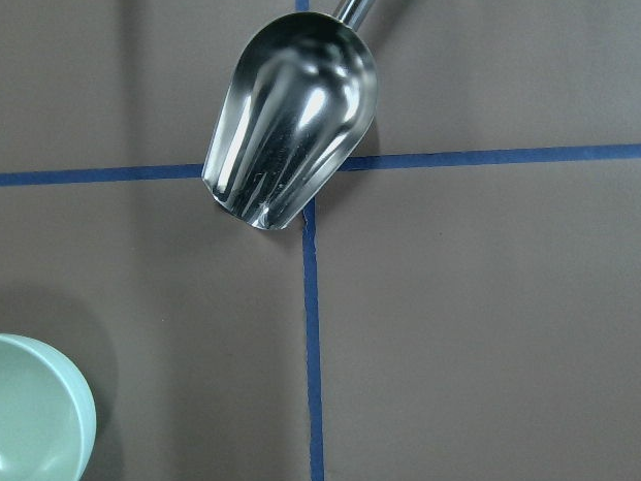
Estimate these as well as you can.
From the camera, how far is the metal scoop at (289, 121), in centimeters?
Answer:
32.8 cm
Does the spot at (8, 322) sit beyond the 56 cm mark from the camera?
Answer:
no
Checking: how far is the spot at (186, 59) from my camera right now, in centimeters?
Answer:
35.6 cm
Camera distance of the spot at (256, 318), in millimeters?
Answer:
356 mm
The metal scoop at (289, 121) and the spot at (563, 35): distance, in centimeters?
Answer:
20.5 cm
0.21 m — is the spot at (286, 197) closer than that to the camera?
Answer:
no
